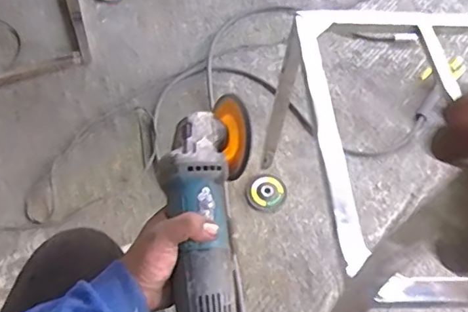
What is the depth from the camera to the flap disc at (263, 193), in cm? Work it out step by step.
Edge pixels: (245, 193), (287, 193)
Real span across the line of sight ≈ 9.8 cm
Apparent span = 287 - 245 = 42 px
Focal length ≈ 500 px
Distance = focal length * real span / apparent span = 500 * 9.8 / 42 = 116.7 cm
